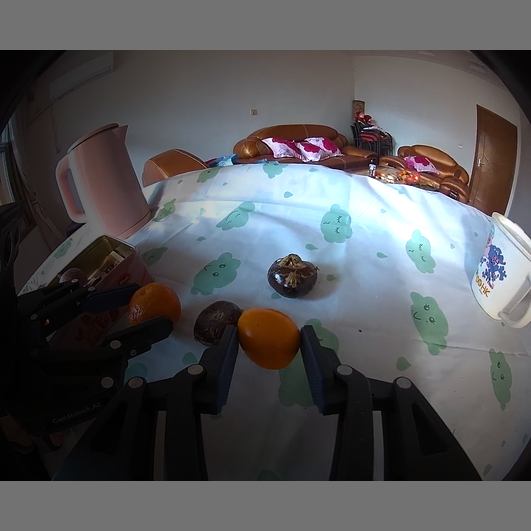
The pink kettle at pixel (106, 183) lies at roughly 24.6 cm from the camera.
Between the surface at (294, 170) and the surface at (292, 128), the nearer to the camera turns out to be the surface at (294, 170).
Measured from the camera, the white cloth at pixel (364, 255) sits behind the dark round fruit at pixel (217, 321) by 7.4 cm.
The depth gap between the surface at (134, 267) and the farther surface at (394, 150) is 259.1 cm.
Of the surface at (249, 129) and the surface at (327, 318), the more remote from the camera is the surface at (249, 129).
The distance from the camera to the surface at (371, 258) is 20.9 cm.
